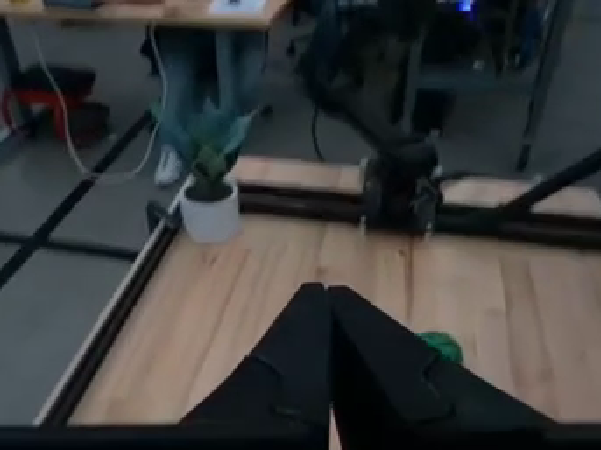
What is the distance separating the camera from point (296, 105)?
326.5cm

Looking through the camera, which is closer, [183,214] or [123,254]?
[183,214]

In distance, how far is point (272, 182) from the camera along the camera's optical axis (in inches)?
42.12

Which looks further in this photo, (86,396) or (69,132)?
(69,132)

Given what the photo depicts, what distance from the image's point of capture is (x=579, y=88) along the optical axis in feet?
11.39

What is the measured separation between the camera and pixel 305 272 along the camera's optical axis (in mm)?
886

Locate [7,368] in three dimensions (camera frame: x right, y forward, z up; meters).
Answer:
(-0.949, 1.793, -0.466)

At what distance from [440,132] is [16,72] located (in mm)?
2280

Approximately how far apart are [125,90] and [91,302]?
6.046 ft

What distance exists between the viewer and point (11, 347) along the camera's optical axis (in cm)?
186.2

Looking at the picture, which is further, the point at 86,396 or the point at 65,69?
the point at 65,69

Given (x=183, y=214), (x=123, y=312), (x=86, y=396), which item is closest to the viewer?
(x=86, y=396)

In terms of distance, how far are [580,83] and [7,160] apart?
11.018 ft

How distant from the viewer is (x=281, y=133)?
300.3cm

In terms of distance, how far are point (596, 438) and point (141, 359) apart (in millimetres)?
761

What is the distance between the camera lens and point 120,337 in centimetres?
77.2

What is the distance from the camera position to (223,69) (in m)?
2.68

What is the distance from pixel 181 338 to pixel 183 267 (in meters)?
0.15

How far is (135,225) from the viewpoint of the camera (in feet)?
7.97

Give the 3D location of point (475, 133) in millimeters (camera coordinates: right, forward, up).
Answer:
(949, 3122, 496)

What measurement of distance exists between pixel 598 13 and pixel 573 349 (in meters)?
4.37

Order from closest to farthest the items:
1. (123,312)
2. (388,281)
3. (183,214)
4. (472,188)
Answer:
(123,312) < (388,281) < (183,214) < (472,188)

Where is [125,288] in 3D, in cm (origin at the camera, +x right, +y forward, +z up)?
(-26.1, 83.3, -9.4)
